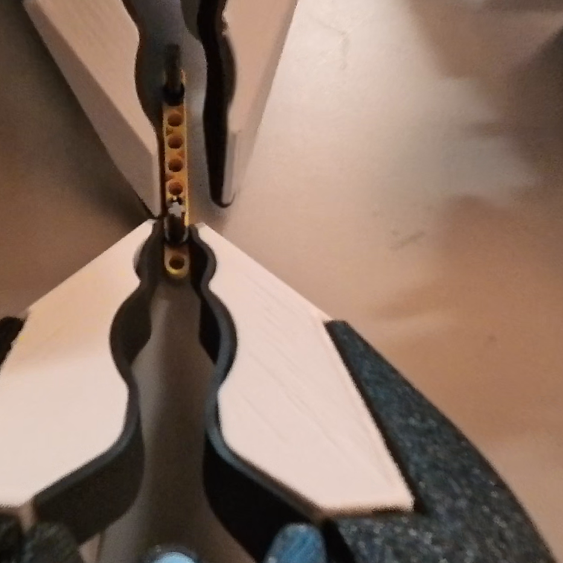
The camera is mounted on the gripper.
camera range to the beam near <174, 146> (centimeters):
15
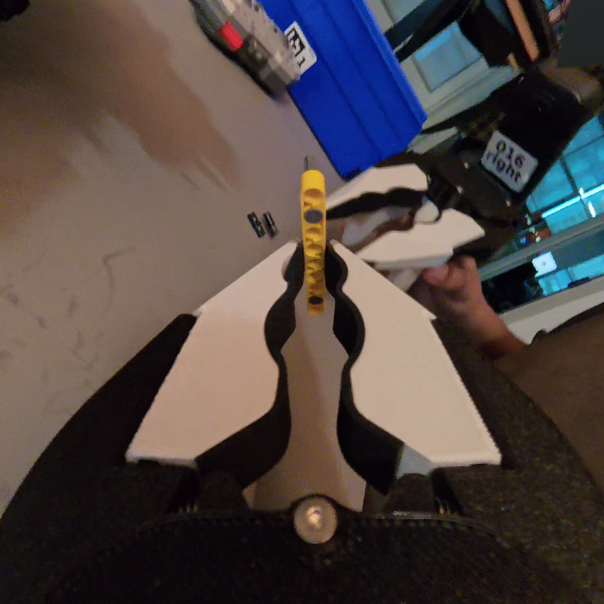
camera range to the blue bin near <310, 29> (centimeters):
36
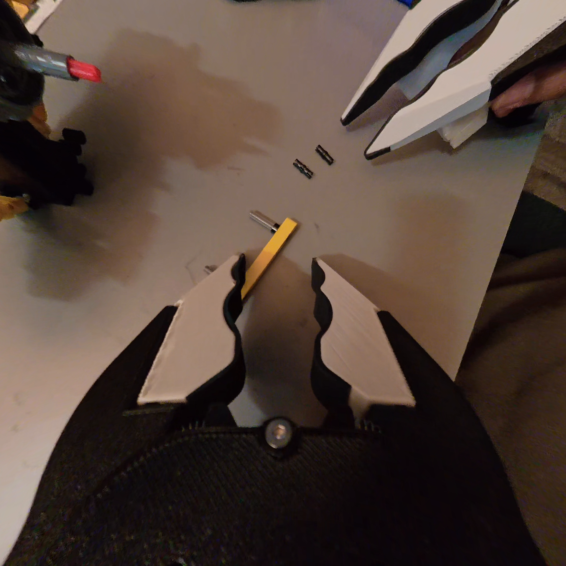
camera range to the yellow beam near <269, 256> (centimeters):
15
